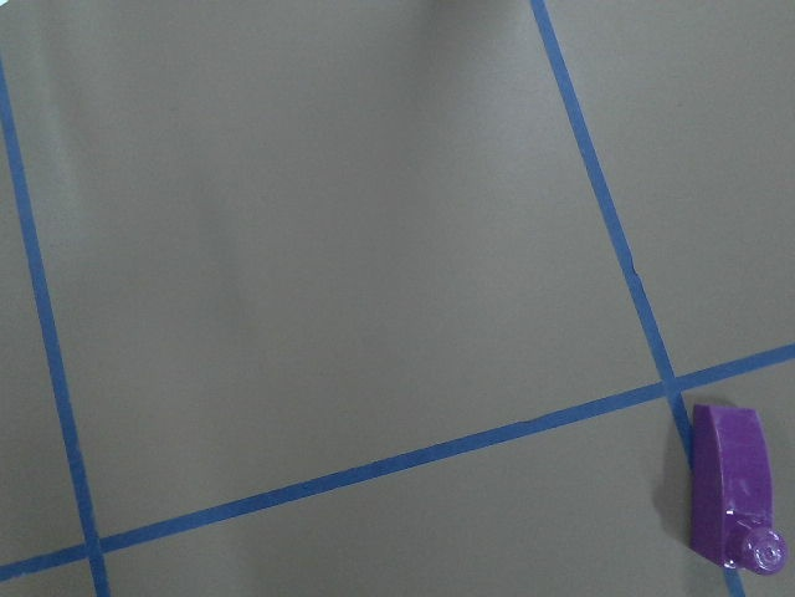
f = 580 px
| the purple block @ 735,535 estimated length | 0.093 meters |
| camera depth of the purple block @ 735,535 | 0.339 meters |
